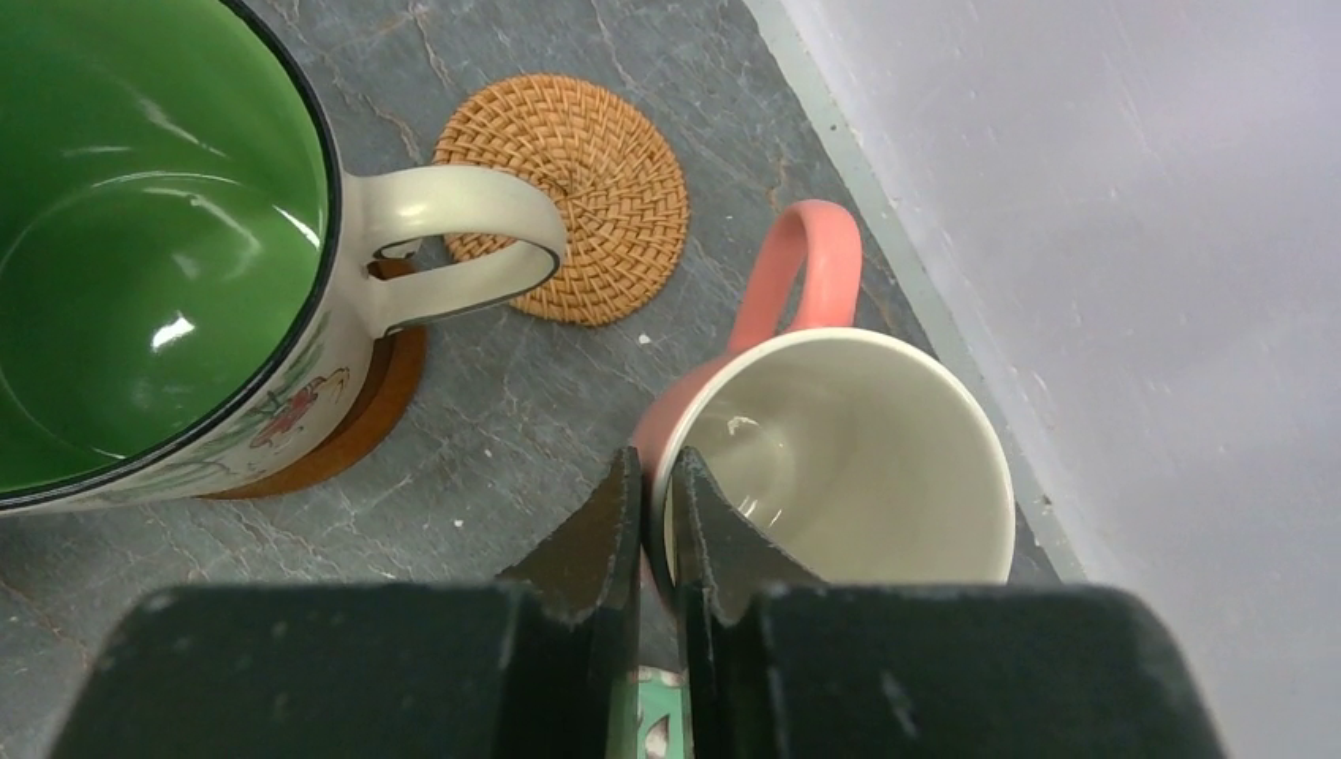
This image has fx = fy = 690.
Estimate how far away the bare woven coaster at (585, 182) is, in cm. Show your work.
Real size: about 10.0 cm
Edges: (511, 77), (636, 310)
Apparent size = sqrt((636 - 511)^2 + (310 - 77)^2) = 264 px
Depth = focal length * real size / apparent size = 690 * 10.0 / 264 = 26.1 cm
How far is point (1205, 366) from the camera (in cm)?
25.6
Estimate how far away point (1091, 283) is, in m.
0.277
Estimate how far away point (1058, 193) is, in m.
0.270
